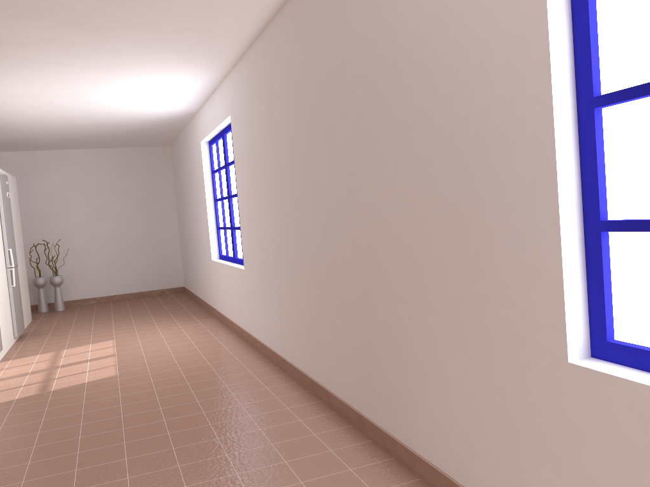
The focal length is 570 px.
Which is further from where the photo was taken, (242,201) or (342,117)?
(242,201)

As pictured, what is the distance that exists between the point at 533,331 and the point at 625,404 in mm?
348

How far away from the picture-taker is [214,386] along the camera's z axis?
408cm

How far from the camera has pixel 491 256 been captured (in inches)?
74.0

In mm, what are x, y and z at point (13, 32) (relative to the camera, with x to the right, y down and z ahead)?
(-1999, -1355, 3643)

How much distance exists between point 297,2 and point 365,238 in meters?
1.53

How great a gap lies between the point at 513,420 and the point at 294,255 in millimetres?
2220

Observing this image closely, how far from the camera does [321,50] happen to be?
3057mm

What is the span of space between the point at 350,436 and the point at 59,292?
708 centimetres

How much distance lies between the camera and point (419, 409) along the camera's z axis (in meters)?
2.44

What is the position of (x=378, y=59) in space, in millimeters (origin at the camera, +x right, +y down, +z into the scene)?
(234, -802, 2469)

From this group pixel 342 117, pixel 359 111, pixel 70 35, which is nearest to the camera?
pixel 359 111

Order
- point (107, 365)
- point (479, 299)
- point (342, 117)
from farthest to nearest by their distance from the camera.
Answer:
point (107, 365), point (342, 117), point (479, 299)

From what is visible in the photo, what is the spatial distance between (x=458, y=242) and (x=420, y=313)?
428 millimetres

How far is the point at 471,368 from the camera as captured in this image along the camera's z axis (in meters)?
2.05

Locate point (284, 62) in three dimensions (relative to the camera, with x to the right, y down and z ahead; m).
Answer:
(-0.26, -1.16, 3.65)

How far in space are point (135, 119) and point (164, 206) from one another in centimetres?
278

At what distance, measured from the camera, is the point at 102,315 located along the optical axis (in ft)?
25.8

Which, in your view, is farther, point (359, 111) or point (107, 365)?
point (107, 365)

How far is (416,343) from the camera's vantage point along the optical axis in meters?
2.41

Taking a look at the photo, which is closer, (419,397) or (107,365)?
(419,397)

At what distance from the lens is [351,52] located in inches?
107

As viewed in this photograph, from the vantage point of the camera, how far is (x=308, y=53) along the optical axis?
10.6 ft
